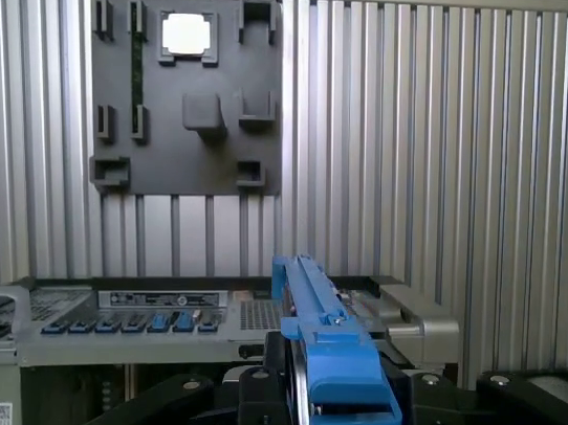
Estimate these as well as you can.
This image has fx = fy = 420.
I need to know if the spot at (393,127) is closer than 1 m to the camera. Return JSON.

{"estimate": true}

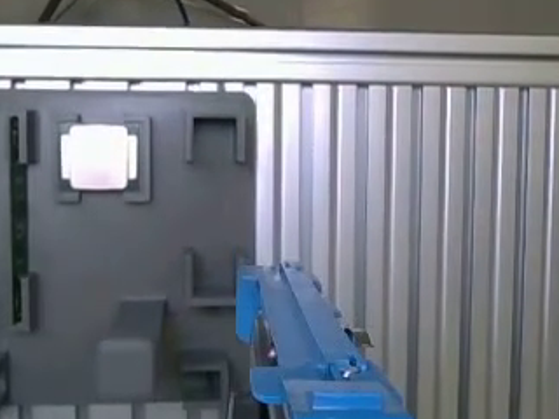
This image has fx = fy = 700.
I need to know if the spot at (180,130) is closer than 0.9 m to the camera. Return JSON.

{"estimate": true}

